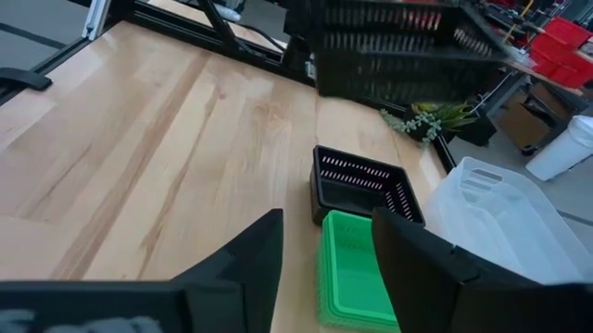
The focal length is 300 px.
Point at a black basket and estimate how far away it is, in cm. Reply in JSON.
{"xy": [402, 43], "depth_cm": 30.0}
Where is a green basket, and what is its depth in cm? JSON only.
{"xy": [355, 297], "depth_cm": 34.9}
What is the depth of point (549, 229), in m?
0.40
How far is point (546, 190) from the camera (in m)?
2.67
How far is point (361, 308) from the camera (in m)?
0.34
